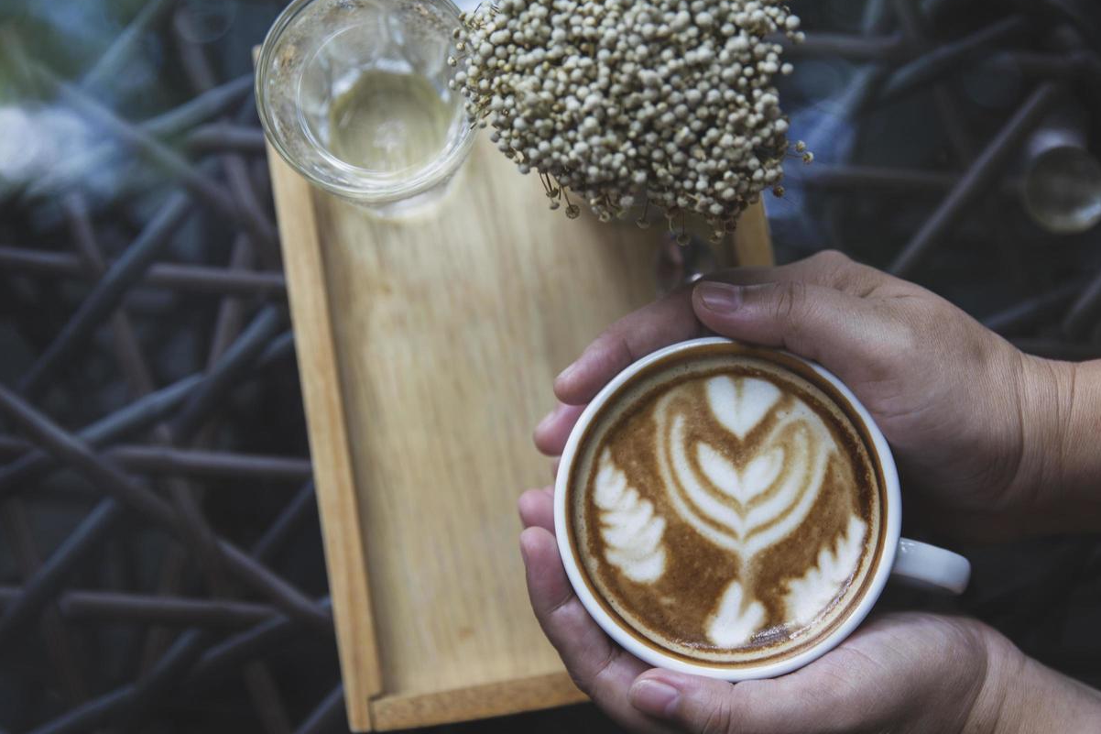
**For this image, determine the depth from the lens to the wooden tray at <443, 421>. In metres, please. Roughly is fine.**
Around 0.42 metres.

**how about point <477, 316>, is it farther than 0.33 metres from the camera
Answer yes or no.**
Yes.

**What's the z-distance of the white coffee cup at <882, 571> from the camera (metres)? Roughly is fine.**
Around 0.36 metres.

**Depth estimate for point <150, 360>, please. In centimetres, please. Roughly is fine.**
Around 46 centimetres.

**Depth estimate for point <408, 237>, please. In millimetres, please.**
Around 421 millimetres.

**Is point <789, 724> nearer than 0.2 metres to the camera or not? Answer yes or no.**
No.

